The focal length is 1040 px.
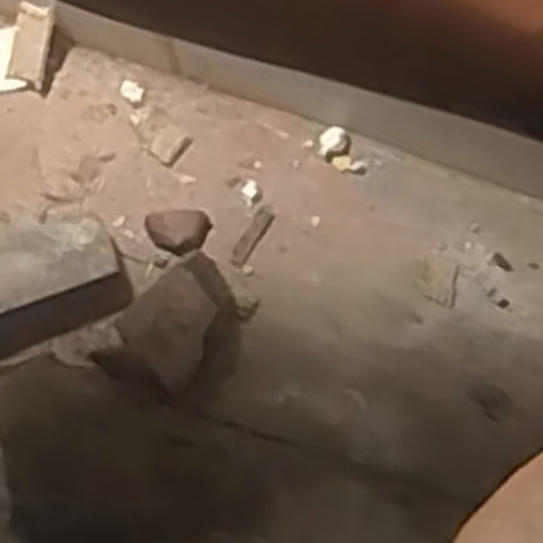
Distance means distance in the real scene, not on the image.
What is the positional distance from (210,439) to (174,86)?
0.17 metres

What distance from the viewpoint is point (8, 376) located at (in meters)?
0.43

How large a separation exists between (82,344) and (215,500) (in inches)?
3.58

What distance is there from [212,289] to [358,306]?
0.06 metres

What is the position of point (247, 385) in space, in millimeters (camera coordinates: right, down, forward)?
(-10, 48, 433)

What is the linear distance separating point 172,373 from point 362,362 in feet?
0.26

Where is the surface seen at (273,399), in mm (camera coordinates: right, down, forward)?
(1, 53, 431)

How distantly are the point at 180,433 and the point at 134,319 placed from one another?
0.05 metres

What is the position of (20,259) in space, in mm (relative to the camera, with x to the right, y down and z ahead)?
(-103, -4, 439)

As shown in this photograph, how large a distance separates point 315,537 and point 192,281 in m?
0.11

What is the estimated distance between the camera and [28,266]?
1.434 feet

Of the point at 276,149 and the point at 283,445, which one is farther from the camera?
the point at 276,149

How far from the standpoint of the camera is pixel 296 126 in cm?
48.7

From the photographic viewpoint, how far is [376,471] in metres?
0.42

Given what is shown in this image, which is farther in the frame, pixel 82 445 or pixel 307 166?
pixel 307 166

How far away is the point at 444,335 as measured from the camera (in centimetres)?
44.2

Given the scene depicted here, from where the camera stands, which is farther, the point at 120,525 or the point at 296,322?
the point at 296,322

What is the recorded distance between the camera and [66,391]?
41.8 centimetres

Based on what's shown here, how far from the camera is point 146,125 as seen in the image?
1.603 ft

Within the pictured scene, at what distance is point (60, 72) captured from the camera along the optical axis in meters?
0.50

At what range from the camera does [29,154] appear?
1.595 feet
